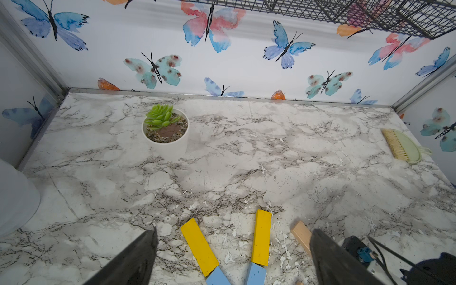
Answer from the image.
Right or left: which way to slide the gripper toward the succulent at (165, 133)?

Left.

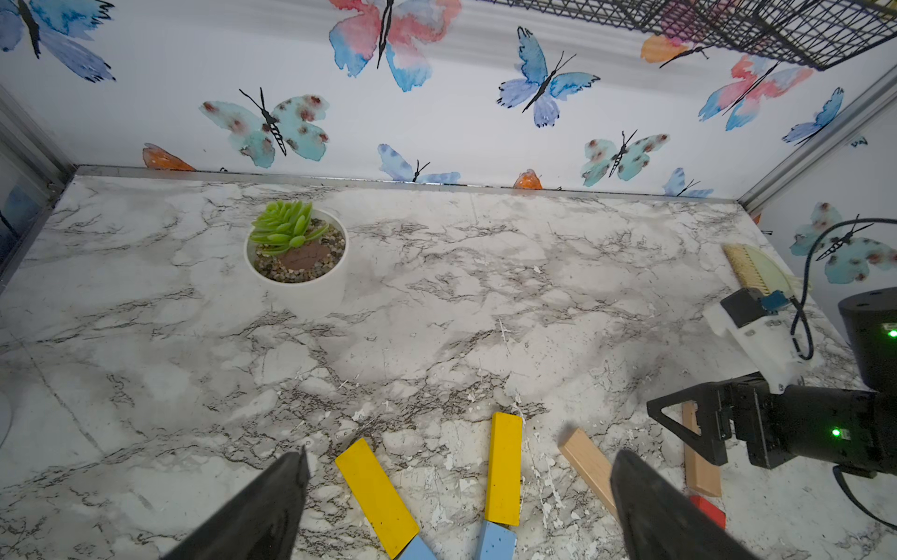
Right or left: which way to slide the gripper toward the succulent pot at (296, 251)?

Left.

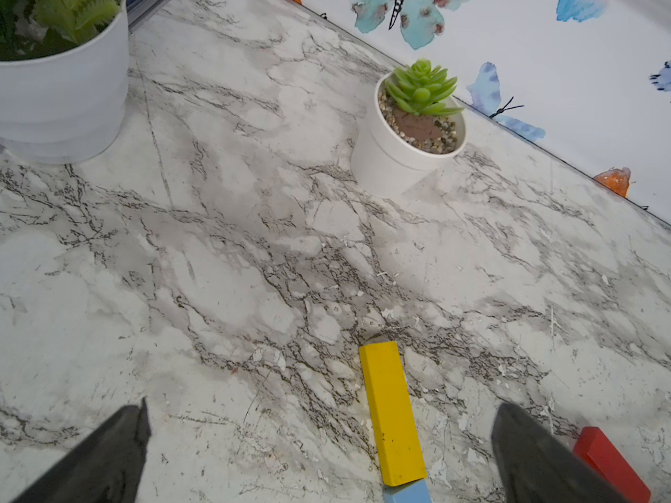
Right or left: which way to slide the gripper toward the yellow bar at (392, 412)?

Right.

